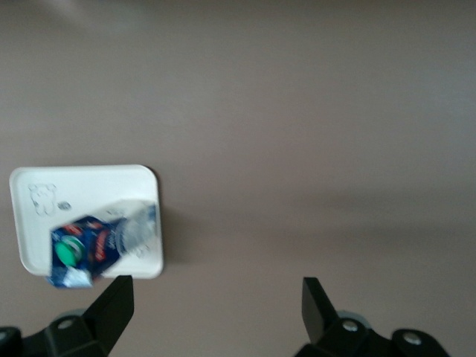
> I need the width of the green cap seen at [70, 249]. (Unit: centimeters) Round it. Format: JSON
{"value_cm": 3}
